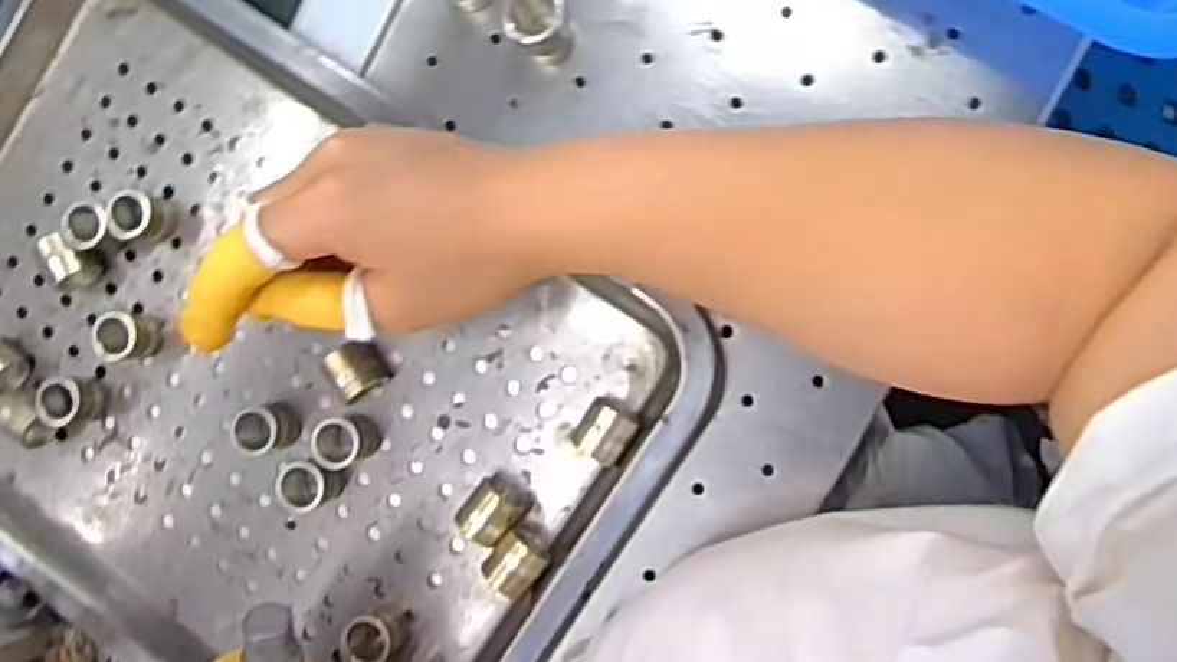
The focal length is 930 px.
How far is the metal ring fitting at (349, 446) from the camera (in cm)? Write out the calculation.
Edge pixels: (309, 440), (381, 440)
Physical size: about 2.9 cm
Size in pixels = 381 - 309 = 72 px
Depth = focal length * physical size / size in pixels = 930 * 2.9 / 72 = 37.5 cm
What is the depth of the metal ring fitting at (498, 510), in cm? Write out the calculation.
Edge pixels: (517, 481), (465, 539)
Physical size: about 3.0 cm
Size in pixels = sqrt((517 - 465)^2 + (539 - 481)^2) = 78 px
Depth = focal length * physical size / size in pixels = 930 * 3.0 / 78 = 35.8 cm
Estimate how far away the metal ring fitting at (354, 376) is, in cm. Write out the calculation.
Edge pixels: (332, 384), (383, 352)
Physical size: about 2.4 cm
Size in pixels = sqrt((383 - 332)^2 + (384 - 352)^2) = 60 px
Depth = focal length * physical size / size in pixels = 930 * 2.4 / 60 = 37.2 cm
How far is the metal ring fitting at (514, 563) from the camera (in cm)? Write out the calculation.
Edge pixels: (538, 537), (494, 592)
Physical size: about 2.7 cm
Size in pixels = sqrt((538 - 494)^2 + (592 - 537)^2) = 70 px
Depth = focal length * physical size / size in pixels = 930 * 2.7 / 70 = 35.9 cm
